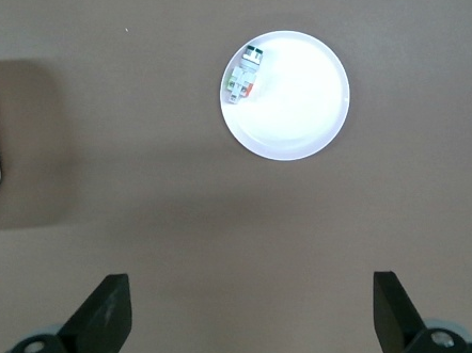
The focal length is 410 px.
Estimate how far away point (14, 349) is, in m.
0.104
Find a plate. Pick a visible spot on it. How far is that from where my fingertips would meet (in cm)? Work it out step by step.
Where the fingertips would meet: at (251, 281), depth ~ 16.4 cm
Plate: at (292, 115), depth ~ 60.7 cm
Forward = object depth - fingertip depth = 60.7 - 16.4 = 44.3 cm
Right of the fingertips ~ 3.0 cm
Down from the fingertips ~ -8.2 cm
Straight-line distance = sqrt(forward**2 + right**2 + down**2) = sqrt(44.3**2 + 3.0**2 + (-8.2)**2) = 45.2 cm
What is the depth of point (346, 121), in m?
0.606
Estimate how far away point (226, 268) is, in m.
0.634
